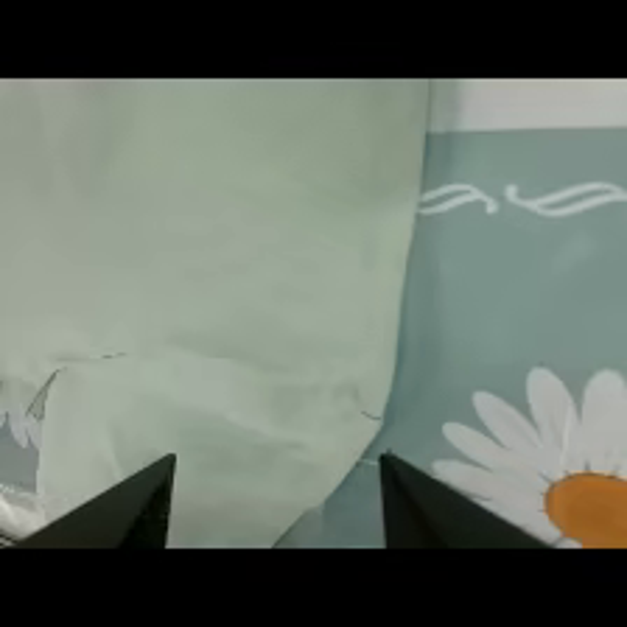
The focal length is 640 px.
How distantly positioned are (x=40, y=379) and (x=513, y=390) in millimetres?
248

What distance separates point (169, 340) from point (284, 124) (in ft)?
0.392

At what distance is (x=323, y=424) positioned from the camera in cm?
27.0

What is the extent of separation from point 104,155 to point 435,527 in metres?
0.178

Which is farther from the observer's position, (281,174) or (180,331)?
(180,331)

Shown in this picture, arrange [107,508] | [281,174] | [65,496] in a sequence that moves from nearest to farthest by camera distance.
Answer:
1. [107,508]
2. [281,174]
3. [65,496]

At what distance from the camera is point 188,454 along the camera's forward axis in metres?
0.324

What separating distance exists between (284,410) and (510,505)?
0.097 m

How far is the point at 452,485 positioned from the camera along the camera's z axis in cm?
25.5

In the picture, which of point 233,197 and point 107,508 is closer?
point 107,508

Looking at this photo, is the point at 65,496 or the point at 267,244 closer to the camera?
the point at 267,244

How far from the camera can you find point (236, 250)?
9.40 inches

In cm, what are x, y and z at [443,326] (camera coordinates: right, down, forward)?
(5.7, -0.8, 21.4)

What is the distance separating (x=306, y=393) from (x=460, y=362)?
2.69 inches

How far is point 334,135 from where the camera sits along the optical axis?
0.194 m

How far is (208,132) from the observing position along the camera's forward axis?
21.5 cm

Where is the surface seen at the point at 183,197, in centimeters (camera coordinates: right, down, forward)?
(-3.2, -5.6, 23.6)

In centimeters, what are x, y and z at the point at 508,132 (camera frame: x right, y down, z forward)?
(6.2, -5.7, 17.0)

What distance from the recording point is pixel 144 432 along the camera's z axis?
1.056ft

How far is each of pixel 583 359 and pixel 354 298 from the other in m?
0.075

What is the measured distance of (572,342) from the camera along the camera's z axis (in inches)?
7.73

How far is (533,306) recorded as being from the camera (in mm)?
195

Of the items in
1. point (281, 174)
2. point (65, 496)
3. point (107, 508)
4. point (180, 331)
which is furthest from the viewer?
point (65, 496)
